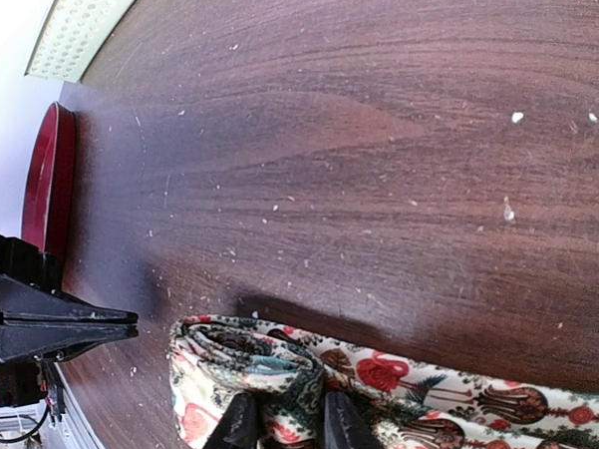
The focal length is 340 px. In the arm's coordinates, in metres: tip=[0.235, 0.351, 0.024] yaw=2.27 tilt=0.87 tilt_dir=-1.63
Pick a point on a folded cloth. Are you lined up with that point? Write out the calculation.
Folded cloth: at (250, 364)
Spot straight below the gripper: (290, 408)
Gap right in the picture: about -0.005 m
Gap up in the picture: about 0.016 m
Picture right, in the arm's axes = (cos(yaw), sin(yaw)) = (cos(2.27), sin(2.27)) = (-0.644, 0.765)
Picture up, in the arm's axes = (-sin(yaw), cos(yaw)) = (-0.765, -0.644)
Move = gap right * picture right + gap up * picture up = -0.005 * (-0.644, 0.765) + 0.016 * (-0.765, -0.644) = (-0.009, -0.014) m
Target = tip + move = (0.235, 0.351) + (-0.009, -0.014) = (0.226, 0.337) m
Distance to move = sqrt((-0.009)^2 + (-0.014)^2) = 0.017 m
Lined up (within 0.02 m)? 0.017 < 0.02, so yes
